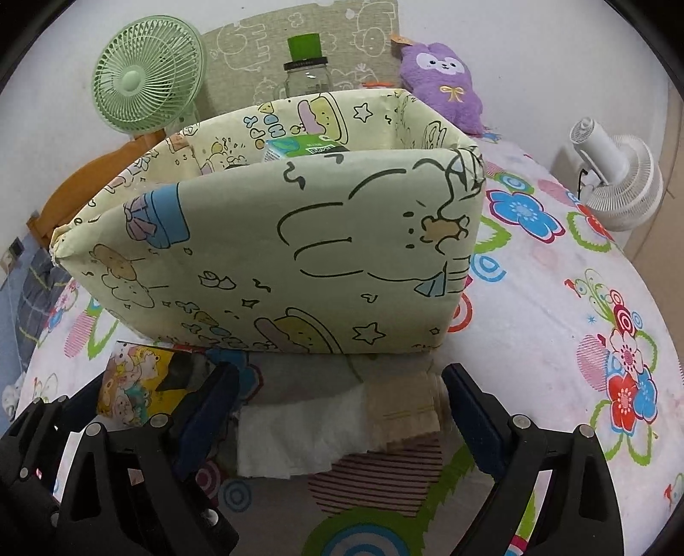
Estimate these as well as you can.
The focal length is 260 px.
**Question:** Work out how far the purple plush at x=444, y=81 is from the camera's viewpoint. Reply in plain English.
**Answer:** The distance between the lens and the purple plush at x=444, y=81 is 30.1 centimetres.

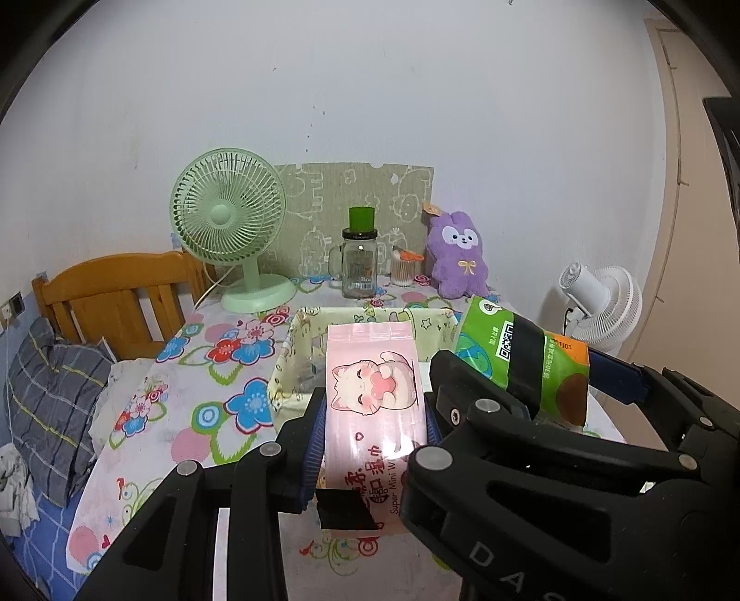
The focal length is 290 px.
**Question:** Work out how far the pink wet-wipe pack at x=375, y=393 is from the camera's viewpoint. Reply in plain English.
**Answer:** The distance between the lens and the pink wet-wipe pack at x=375, y=393 is 10.8 centimetres.

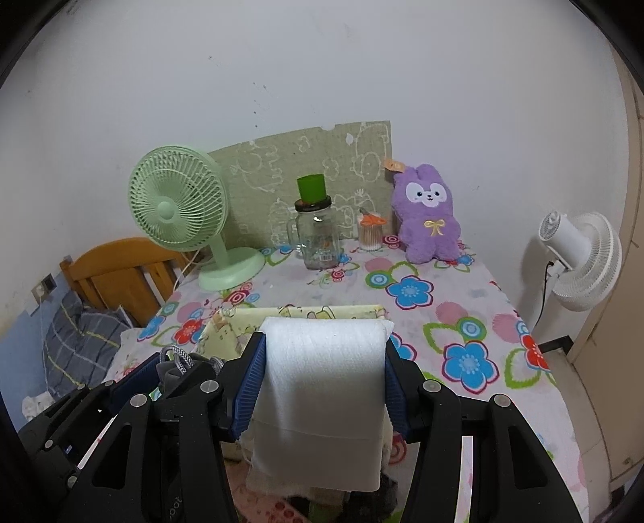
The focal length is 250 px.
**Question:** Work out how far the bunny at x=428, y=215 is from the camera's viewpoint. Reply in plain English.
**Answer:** The distance between the lens and the bunny at x=428, y=215 is 43.9 centimetres.

